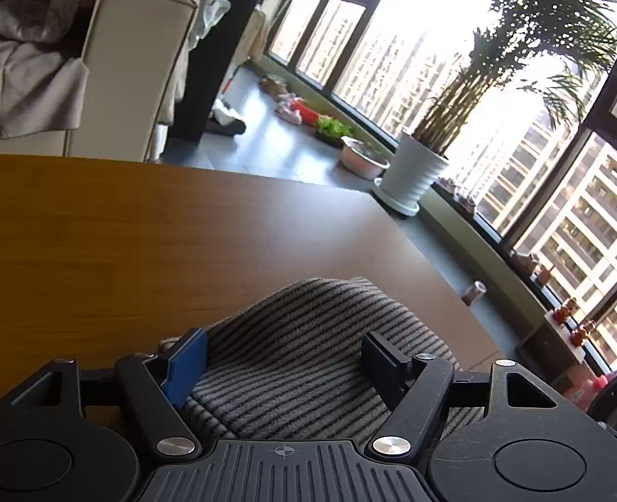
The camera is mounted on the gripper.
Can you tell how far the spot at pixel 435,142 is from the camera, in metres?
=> Around 1.91 metres
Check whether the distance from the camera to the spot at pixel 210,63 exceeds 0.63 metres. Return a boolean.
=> True
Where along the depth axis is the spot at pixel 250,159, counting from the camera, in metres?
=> Around 1.74 metres
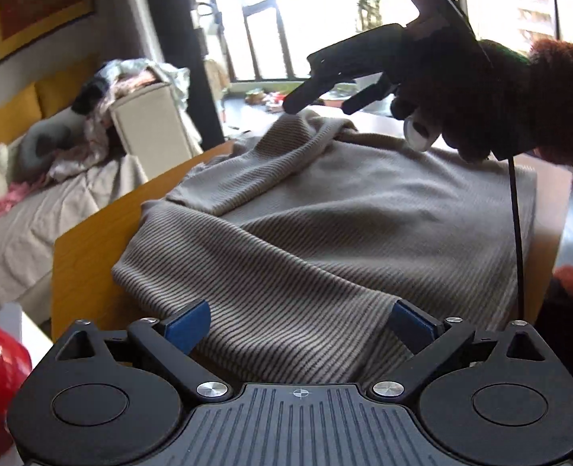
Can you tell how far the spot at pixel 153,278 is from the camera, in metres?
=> Around 0.21 metres
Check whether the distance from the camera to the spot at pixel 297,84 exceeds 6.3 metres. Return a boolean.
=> False
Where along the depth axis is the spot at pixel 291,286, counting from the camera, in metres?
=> Around 0.18 metres
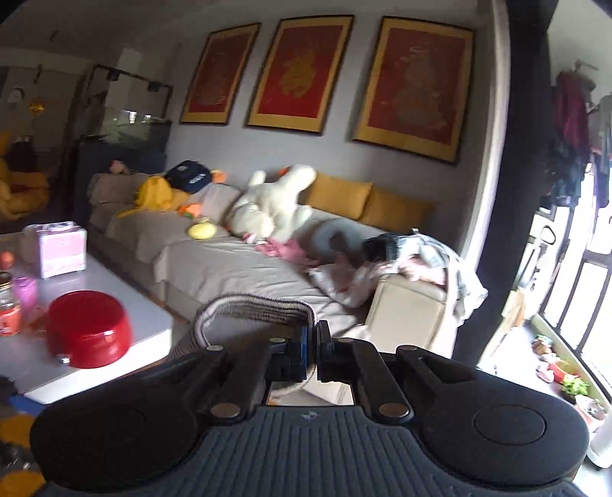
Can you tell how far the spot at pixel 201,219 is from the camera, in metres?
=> Around 1.79 metres
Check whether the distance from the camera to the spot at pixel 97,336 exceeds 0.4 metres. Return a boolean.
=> True
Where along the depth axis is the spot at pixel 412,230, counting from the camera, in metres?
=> Around 1.02 metres
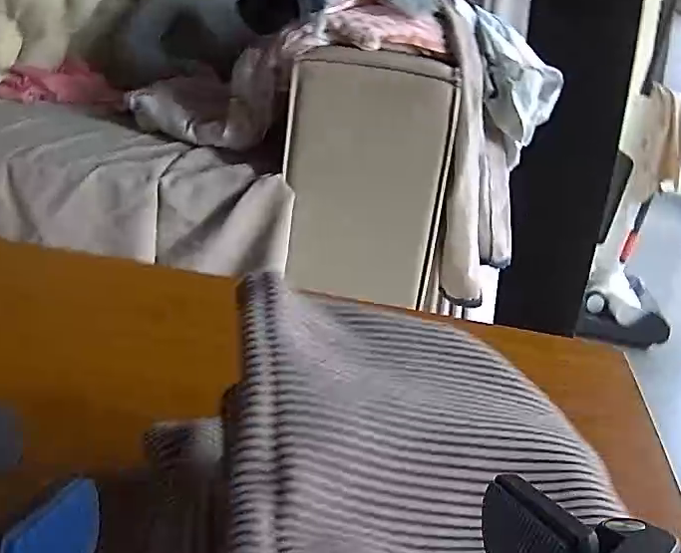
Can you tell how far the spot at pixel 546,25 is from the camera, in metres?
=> Around 1.43 metres
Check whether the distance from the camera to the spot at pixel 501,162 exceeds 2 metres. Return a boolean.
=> False
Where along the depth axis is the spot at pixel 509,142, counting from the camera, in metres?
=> Around 1.34 metres
